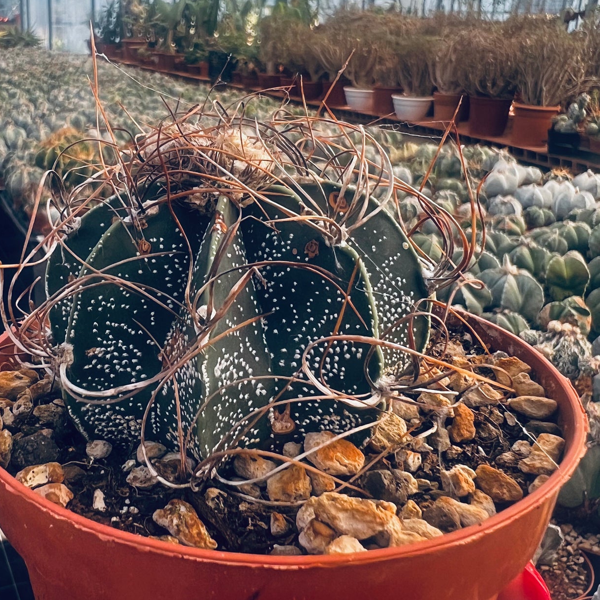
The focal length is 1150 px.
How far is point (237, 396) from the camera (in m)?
0.293
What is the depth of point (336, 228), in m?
0.289
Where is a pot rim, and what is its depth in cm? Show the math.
Location: (301, 559)
Edge pixels: (8, 490), (569, 478)
Apparent size = √((569 - 8)² + (490 - 478)²) = 561 px
True size ≈ 13.3 cm
Depth = focal length · true size / apparent size = 1150 · 13.3 / 561 = 27.3 cm
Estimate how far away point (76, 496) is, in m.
0.296
